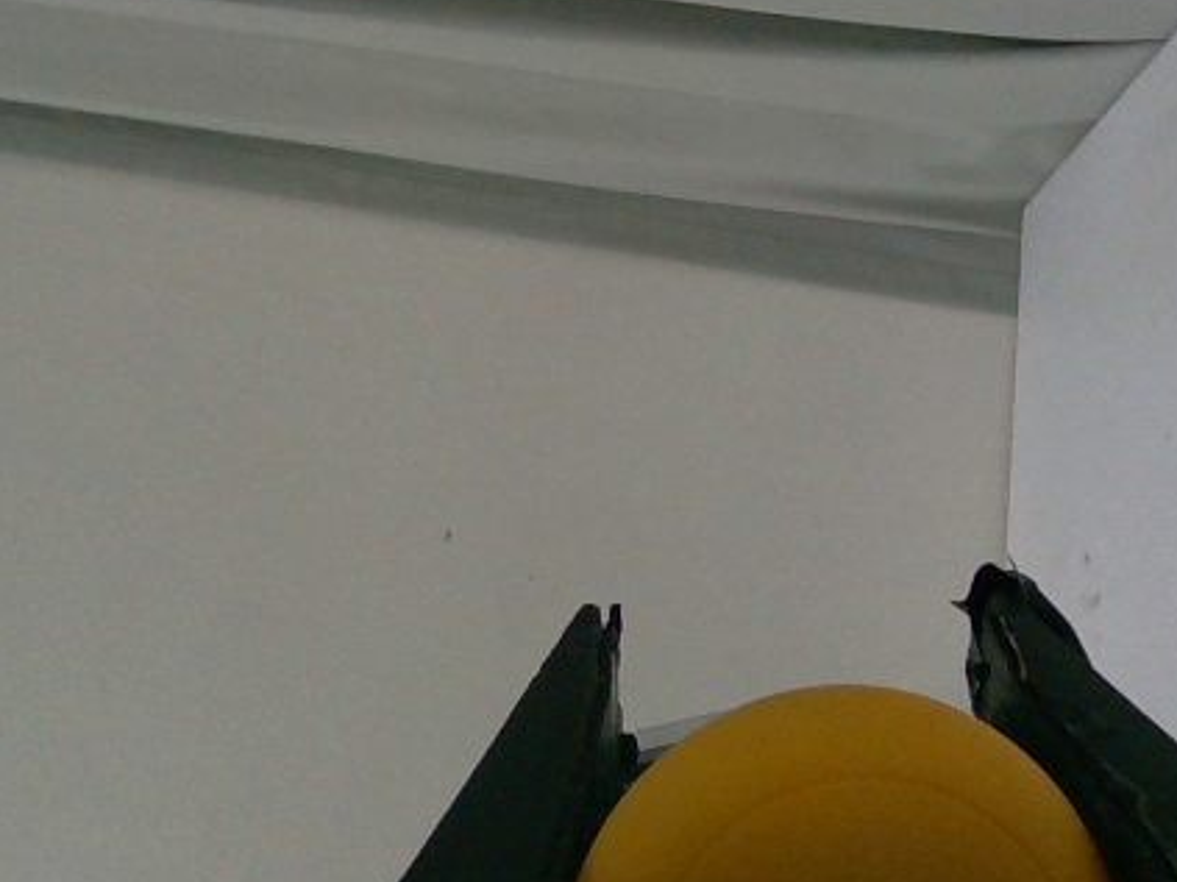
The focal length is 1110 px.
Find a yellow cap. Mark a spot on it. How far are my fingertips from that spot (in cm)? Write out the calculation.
Where the fingertips would meet: at (751, 621), depth ≈ 10.0 cm
Yellow cap: at (850, 858), depth ≈ 6.8 cm
Forward = object depth − fingertip depth = 6.8 − 10.0 = -3.2 cm
Right of the fingertips ≈ 0.4 cm
Down from the fingertips ≈ 0.7 cm
Straight-line distance = √(forward² + right² + down²) = √((-3.2)² + 0.4² + 0.7²) = 3.3 cm
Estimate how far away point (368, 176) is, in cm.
87.8
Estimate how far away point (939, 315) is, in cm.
88.2
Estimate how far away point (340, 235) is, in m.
0.87
